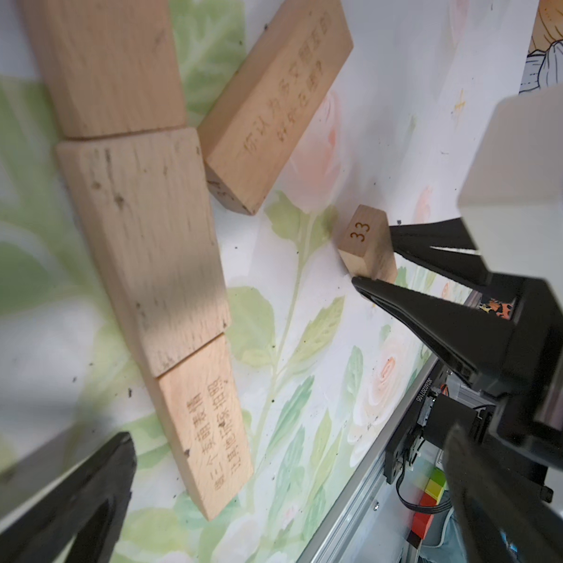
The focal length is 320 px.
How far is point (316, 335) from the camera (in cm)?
18.1
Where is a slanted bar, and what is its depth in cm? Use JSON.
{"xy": [276, 97], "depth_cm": 9.8}
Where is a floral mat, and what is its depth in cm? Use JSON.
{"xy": [292, 371], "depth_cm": 17.1}
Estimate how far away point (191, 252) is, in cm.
8.8
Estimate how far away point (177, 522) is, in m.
0.133
